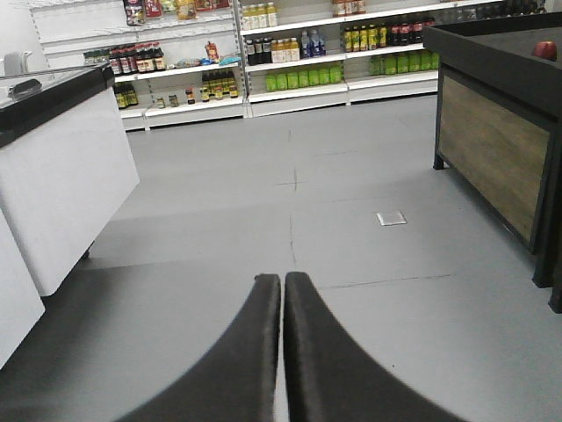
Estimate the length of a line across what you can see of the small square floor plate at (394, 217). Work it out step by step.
True size ≈ 11.5 cm
Endpoints: (379, 219), (404, 217)
Size in pixels = sqrt((404 - 379)^2 + (219 - 217)^2) = 25 px
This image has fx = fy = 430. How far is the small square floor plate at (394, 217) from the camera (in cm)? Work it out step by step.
Distance from the camera = focal length * true size / size in pixels = 430 * 11.5 / 25 = 197.8 cm
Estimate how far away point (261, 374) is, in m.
0.07
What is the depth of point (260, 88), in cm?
413.5
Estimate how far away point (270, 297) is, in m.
0.10
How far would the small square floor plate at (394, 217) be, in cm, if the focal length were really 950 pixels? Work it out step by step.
Distance from the camera = focal length * true size / size in pixels = 950 * 11.5 / 25 = 437.0 cm
